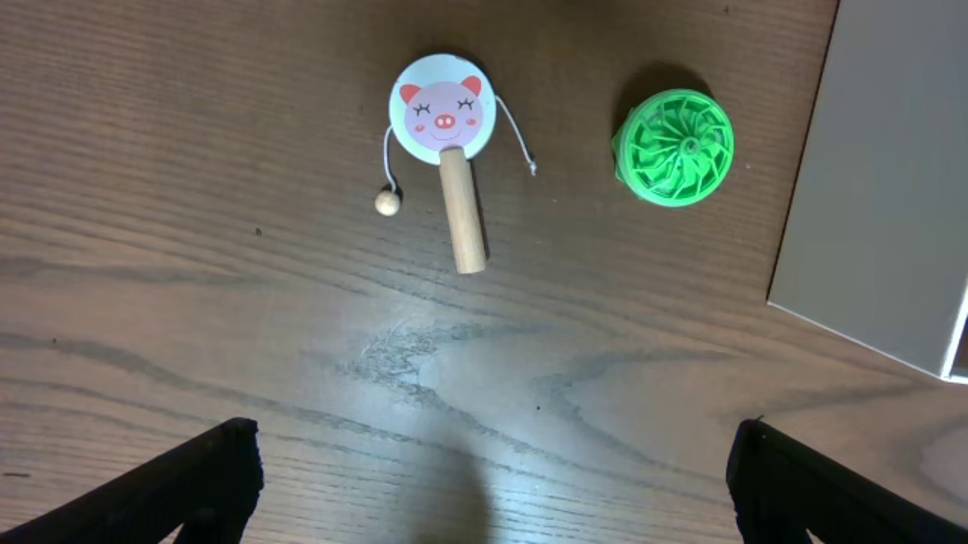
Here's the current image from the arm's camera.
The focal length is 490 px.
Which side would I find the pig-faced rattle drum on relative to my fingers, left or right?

Confirmed: left.

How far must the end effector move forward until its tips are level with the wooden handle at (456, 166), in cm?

Approximately 15.7 centimetres.

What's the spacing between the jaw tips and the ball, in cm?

Something like 16.5 centimetres.

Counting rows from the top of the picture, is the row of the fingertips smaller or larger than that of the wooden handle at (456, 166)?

The row number is larger for the fingertips.

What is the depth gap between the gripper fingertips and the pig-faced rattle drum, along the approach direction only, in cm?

16.7 centimetres in the pointing direction.

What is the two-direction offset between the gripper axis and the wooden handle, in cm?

Roughly 1.4 centimetres to the left and 1.6 centimetres up.

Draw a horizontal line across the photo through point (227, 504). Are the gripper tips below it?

No.

